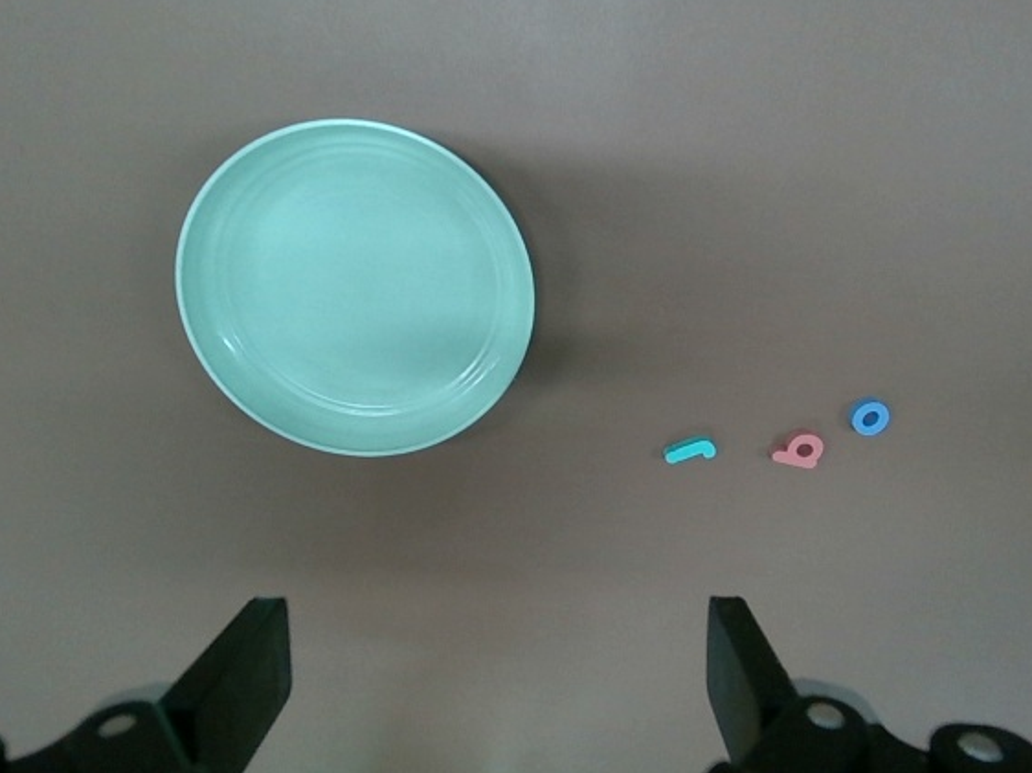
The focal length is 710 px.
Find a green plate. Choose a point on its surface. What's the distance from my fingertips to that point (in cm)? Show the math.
Where the fingertips would meet: at (500, 613), depth ≈ 16.4 cm
Green plate: at (358, 291), depth ≈ 41.8 cm
Ahead = object depth - fingertip depth = 41.8 - 16.4 = 25.4 cm
Right of the fingertips ≈ -9.9 cm
Down from the fingertips ≈ -9.3 cm
Distance = √(ahead² + right² + down²) = √(25.4² + (-9.9)² + (-9.3)²) = 28.8 cm
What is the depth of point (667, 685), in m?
0.56
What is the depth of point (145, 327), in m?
0.42
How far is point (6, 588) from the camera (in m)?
0.49
